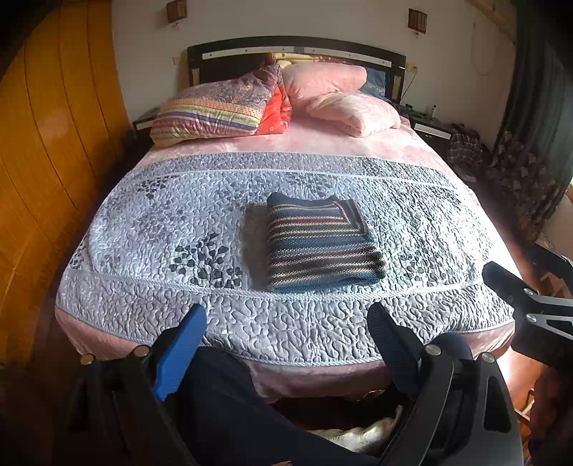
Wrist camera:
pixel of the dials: Not in this picture
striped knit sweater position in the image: (319, 243)
